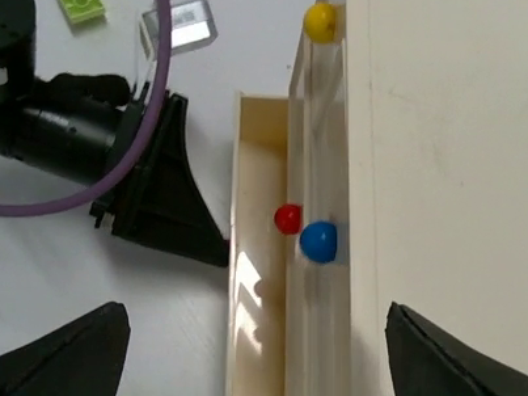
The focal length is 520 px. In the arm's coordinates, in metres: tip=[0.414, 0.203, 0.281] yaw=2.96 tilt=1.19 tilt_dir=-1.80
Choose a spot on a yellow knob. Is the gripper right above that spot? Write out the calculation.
Yellow knob: pixel (320, 20)
Spot straight below the gripper: (229, 375)
Offset right in the picture ≈ 0.032 m
Offset up in the picture ≈ 0.155 m
Picture right, in the arm's axes = (cos(yaw), sin(yaw)) = (cos(2.96), sin(2.96)) = (-0.984, 0.181)
Picture up, in the arm's axes = (-sin(yaw), cos(yaw)) = (-0.181, -0.984)
Move = offset right × picture right + offset up × picture up = 0.032 × (-0.984, 0.181) + 0.155 × (-0.181, -0.984) = (-0.060, -0.147) m
Target = tip + move = (0.414, 0.203) + (-0.060, -0.147) = (0.354, 0.056) m
Length of the move = √((-0.060)² + (-0.147)²) = 0.159 m
Lined up (within 0.02 m)? 0.159 ≥ 0.02, so no
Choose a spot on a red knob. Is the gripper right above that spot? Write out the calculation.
Red knob: pixel (287, 217)
Spot straight below the gripper: (229, 375)
Offset right in the picture ≈ 0.028 m
Offset up in the picture ≈ 0.084 m
Picture right, in the arm's axes = (cos(yaw), sin(yaw)) = (cos(2.96), sin(2.96)) = (-0.984, 0.181)
Picture up, in the arm's axes = (-sin(yaw), cos(yaw)) = (-0.181, -0.984)
Move = offset right × picture right + offset up × picture up = 0.028 × (-0.984, 0.181) + 0.084 × (-0.181, -0.984) = (-0.043, -0.078) m
Target = tip + move = (0.414, 0.203) + (-0.043, -0.078) = (0.371, 0.125) m
Length of the move = √((-0.043)² + (-0.078)²) = 0.089 m
Lined up (within 0.02 m)? 0.089 ≥ 0.02, so no
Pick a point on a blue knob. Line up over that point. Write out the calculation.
Blue knob: pixel (317, 240)
Spot straight below the gripper: (229, 375)
Offset right in the picture ≈ 0.031 m
Offset up in the picture ≈ 0.043 m
Picture right, in the arm's axes = (cos(yaw), sin(yaw)) = (cos(2.96), sin(2.96)) = (-0.984, 0.181)
Picture up, in the arm's axes = (-sin(yaw), cos(yaw)) = (-0.181, -0.984)
Move = offset right × picture right + offset up × picture up = 0.031 × (-0.984, 0.181) + 0.043 × (-0.181, -0.984) = (-0.038, -0.037) m
Target = tip + move = (0.414, 0.203) + (-0.038, -0.037) = (0.376, 0.166) m
Length of the move = √((-0.038)² + (-0.037)²) = 0.053 m
Lined up before moving (within 0.02 m)? 0.053 ≥ 0.02, so no
